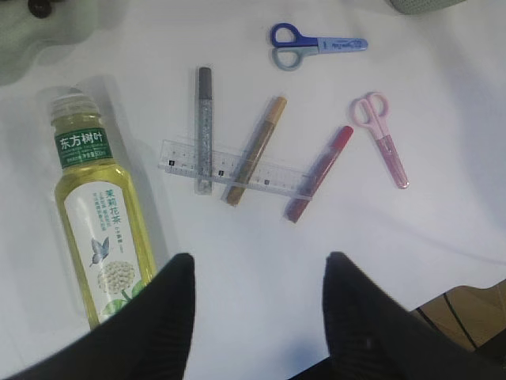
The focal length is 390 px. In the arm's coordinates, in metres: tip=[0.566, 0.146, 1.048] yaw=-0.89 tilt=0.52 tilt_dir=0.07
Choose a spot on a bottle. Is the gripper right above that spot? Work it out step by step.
Bottle: at (99, 209)
Going straight down, the gripper lands at: (166, 222)
Error right in the image ≈ -0.059 m
Error up in the image ≈ 0.014 m
Image right, in the arm's axes = (cos(yaw), sin(yaw)) = (cos(-0.89), sin(-0.89)) = (0.629, -0.777)
Image up, in the arm's axes = (-sin(yaw), cos(yaw)) = (0.777, 0.629)
Move = error right * image right + error up * image up = -0.059 * (0.629, -0.777) + 0.014 * (0.777, 0.629) = (-0.026, 0.055) m
Target = tip + move = (0.566, 0.146) + (-0.026, 0.055) = (0.540, 0.201) m
Length of the move = sqrt((-0.026)^2 + 0.055^2) = 0.061 m
Lined up (within 0.02 m)? 0.061 >= 0.02, so no
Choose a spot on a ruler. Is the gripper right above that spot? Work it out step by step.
Ruler: at (273, 178)
Going straight down, the gripper lands at: (166, 222)
Error right in the image ≈ 0.111 m
Error up in the image ≈ 0.046 m
Image right, in the arm's axes = (cos(yaw), sin(yaw)) = (cos(-0.89), sin(-0.89)) = (0.629, -0.777)
Image up, in the arm's axes = (-sin(yaw), cos(yaw)) = (0.777, 0.629)
Move = error right * image right + error up * image up = 0.111 * (0.629, -0.777) + 0.046 * (0.777, 0.629) = (0.106, -0.057) m
Target = tip + move = (0.566, 0.146) + (0.106, -0.057) = (0.672, 0.089) m
Length of the move = sqrt(0.106^2 + (-0.057)^2) = 0.120 m
Lined up (within 0.02 m)? 0.120 >= 0.02, so no
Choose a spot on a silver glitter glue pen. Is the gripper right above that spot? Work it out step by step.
Silver glitter glue pen: at (204, 130)
Going straight down, the gripper lands at: (166, 222)
Error right in the image ≈ 0.034 m
Error up in the image ≈ 0.093 m
Image right, in the arm's axes = (cos(yaw), sin(yaw)) = (cos(-0.89), sin(-0.89)) = (0.629, -0.777)
Image up, in the arm's axes = (-sin(yaw), cos(yaw)) = (0.777, 0.629)
Move = error right * image right + error up * image up = 0.034 * (0.629, -0.777) + 0.093 * (0.777, 0.629) = (0.094, 0.032) m
Target = tip + move = (0.566, 0.146) + (0.094, 0.032) = (0.660, 0.178) m
Length of the move = sqrt(0.094^2 + 0.032^2) = 0.099 m
Lined up (within 0.02 m)? 0.099 >= 0.02, so no
